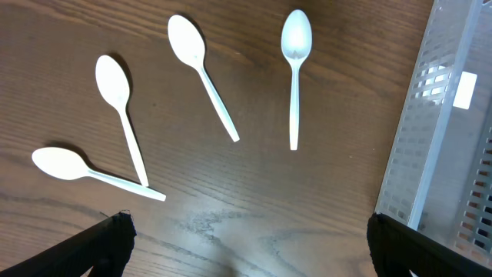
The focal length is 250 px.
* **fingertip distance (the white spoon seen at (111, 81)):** 28.9 centimetres
